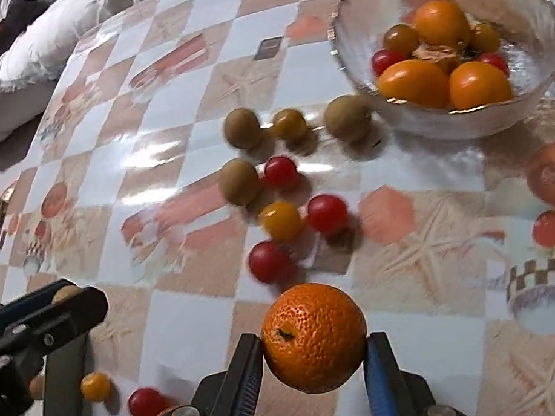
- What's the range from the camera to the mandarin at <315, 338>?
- 10.7cm.
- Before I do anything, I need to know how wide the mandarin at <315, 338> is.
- 3.4cm.
